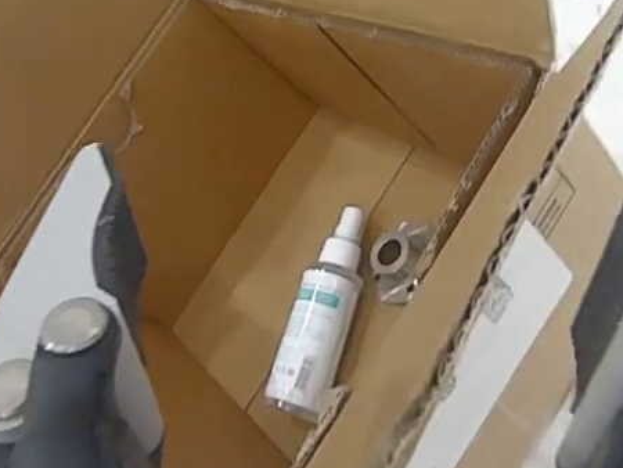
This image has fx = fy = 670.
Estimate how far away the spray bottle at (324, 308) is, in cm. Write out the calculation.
Real size ≈ 13.5 cm
Endpoints: (291, 411), (357, 207)
Size in the image = sqrt((357 - 291)^2 + (411 - 207)^2) = 214 px
Depth = focal length * real size / size in the image = 670 * 13.5 / 214 = 42.3 cm
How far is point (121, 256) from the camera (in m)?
0.10
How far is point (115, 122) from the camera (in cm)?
45.3
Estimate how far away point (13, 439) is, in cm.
8.3
